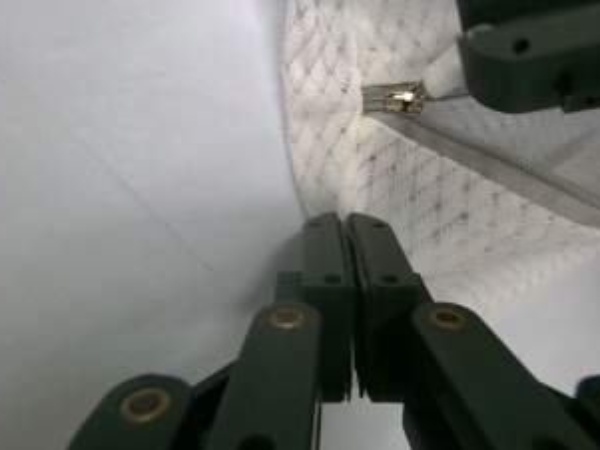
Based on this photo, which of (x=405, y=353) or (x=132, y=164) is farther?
(x=132, y=164)

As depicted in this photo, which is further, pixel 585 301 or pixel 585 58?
pixel 585 301

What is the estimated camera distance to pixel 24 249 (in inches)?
3.55

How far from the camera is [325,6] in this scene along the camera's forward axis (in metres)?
0.12

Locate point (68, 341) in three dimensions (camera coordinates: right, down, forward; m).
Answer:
(-0.049, 0.025, 0.092)

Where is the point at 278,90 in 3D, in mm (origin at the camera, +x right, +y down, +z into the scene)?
(-6, -36, 116)

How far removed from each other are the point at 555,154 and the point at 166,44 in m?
0.14

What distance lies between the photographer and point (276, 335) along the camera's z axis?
6.3cm

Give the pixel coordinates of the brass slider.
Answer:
(401,98)

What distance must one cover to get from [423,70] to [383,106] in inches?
0.64

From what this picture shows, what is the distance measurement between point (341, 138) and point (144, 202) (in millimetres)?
49

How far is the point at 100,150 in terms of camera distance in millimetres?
97

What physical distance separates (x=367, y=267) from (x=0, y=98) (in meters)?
0.08

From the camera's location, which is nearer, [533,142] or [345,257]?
[345,257]

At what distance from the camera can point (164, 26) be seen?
0.344 ft

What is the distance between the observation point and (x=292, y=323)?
6.6cm

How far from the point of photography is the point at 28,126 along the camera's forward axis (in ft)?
0.30

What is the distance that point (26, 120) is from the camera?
3.62 inches
